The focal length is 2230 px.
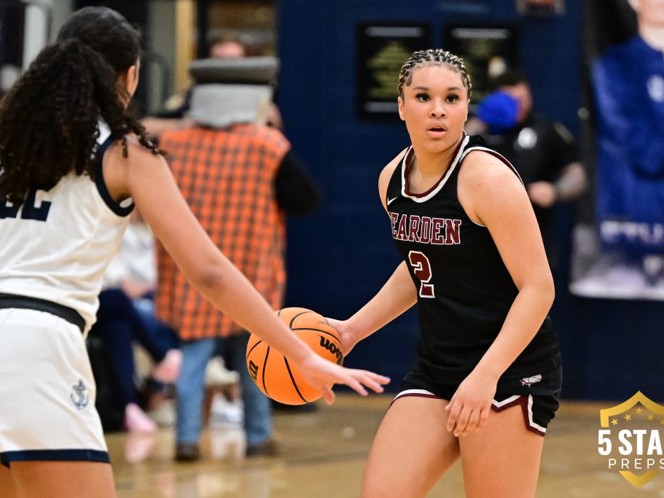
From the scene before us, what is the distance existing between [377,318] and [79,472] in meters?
1.93

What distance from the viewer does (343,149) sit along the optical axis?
1753 cm

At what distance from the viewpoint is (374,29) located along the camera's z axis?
17.4 m

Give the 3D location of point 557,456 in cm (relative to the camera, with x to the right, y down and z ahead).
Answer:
(136, 125, 1350)

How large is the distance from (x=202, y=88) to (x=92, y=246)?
796 centimetres

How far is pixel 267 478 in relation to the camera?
40.1 ft

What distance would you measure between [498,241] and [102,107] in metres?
1.24

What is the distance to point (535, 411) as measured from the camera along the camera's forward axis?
650cm

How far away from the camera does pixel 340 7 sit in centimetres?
1742

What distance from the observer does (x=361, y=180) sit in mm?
17484

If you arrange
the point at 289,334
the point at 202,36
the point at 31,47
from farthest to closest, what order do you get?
the point at 202,36
the point at 31,47
the point at 289,334

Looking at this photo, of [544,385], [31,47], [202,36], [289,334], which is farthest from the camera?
[202,36]

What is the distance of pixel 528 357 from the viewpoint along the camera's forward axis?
6576mm

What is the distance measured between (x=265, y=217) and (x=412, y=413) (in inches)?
267

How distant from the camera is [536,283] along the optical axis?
623 centimetres

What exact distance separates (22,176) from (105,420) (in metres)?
9.23

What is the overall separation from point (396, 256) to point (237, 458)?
14.3ft

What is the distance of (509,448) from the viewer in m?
6.43

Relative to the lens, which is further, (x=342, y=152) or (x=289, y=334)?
(x=342, y=152)

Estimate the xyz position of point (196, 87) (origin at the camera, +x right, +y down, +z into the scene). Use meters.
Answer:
(-0.83, -0.99, 13.72)

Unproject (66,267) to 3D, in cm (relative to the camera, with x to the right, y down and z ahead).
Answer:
(-67, 5, 561)

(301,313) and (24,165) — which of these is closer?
(24,165)

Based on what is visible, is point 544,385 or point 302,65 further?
point 302,65
